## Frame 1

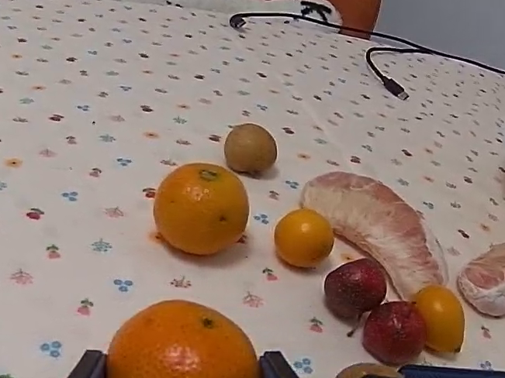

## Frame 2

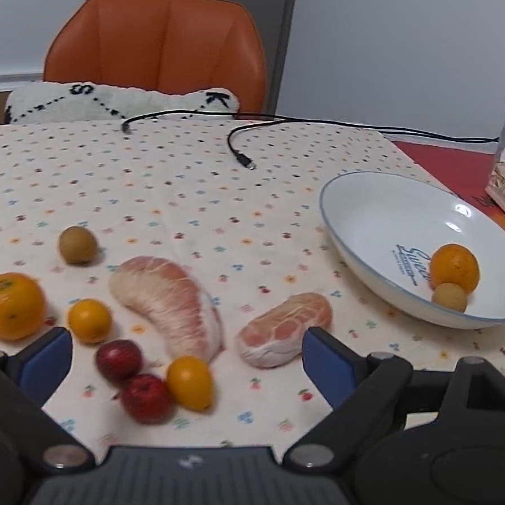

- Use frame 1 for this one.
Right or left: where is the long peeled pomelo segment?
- right
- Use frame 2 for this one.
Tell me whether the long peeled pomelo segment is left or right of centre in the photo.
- left
